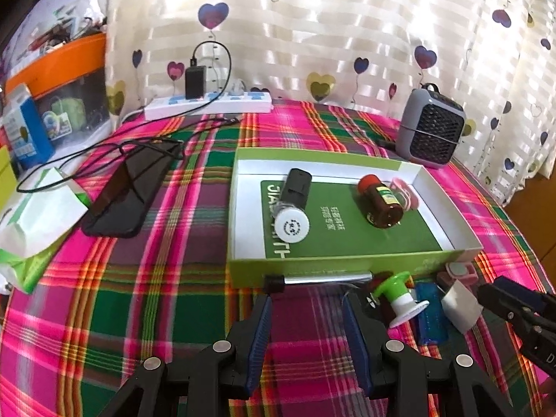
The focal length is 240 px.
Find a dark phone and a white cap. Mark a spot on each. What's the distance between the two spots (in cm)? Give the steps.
Dark phone: at (117, 213), depth ≈ 17.7 cm
White cap: at (291, 225), depth ≈ 18.3 cm
Offset across the image ≈ 17.1 cm
Depth offset = 18.3 − 17.7 = 0.6 cm
Total distance = √(offset across the image² + depth offset²) = √(17.1² + 0.6²) = 17.1 cm
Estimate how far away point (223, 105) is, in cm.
37.1
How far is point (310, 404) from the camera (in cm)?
11.9
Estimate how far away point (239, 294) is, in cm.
16.1
